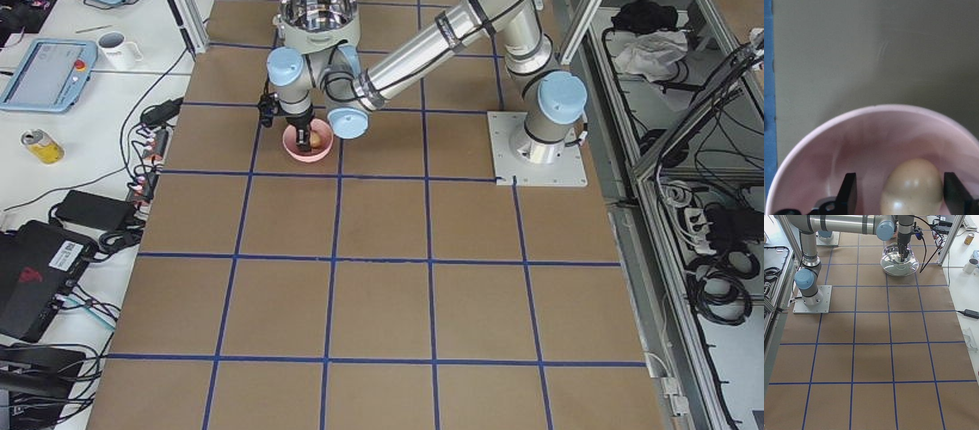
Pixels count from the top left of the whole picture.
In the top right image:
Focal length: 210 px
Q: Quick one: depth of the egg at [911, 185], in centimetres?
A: The camera is 13.5 cm from the egg at [911, 185].
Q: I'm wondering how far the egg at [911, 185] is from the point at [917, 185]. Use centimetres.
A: That's roughly 0.4 cm.
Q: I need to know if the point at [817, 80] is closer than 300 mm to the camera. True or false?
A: True
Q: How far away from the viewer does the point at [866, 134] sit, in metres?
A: It's roughly 0.149 m from the lens.
